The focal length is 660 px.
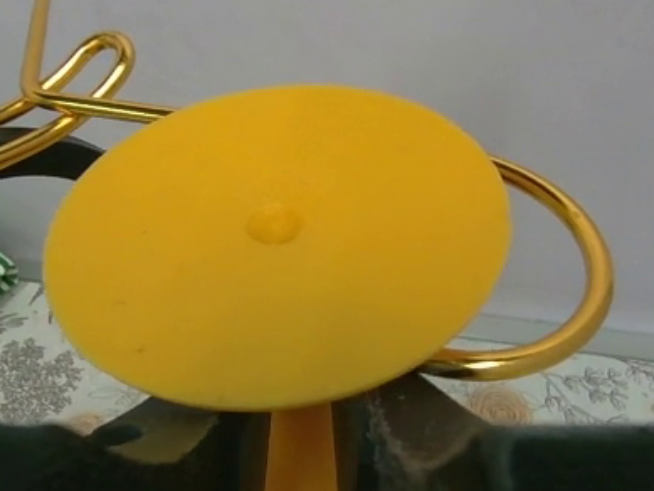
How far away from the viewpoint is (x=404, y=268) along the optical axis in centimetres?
9.8

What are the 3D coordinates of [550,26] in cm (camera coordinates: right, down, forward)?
(11.2, -11.0, 33.0)

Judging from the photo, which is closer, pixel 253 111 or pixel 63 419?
pixel 253 111

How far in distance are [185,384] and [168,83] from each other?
1.113 ft

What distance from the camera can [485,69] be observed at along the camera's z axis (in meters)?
0.352

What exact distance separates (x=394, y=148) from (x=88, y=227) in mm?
53

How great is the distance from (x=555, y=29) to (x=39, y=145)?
0.274 m

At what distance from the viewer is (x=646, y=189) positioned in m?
0.386

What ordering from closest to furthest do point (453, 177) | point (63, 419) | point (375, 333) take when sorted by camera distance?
point (375, 333) < point (453, 177) < point (63, 419)

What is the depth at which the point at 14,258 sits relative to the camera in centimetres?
51.9

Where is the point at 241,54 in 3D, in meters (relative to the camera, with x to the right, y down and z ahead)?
(-0.049, -0.109, 0.372)

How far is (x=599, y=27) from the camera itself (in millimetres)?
327

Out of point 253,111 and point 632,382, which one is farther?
point 632,382

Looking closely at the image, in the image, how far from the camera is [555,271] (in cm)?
43.9

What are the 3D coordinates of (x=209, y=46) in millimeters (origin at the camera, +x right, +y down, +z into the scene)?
(-67, -114, 371)

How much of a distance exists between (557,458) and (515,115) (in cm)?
35.6

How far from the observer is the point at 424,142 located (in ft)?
0.384

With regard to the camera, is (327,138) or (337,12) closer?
(327,138)

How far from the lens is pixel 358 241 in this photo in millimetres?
101

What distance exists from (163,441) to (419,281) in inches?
1.67

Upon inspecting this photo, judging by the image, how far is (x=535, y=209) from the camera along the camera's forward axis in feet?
1.338

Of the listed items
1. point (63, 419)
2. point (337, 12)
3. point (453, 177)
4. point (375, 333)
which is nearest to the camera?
point (375, 333)

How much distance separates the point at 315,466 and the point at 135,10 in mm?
321
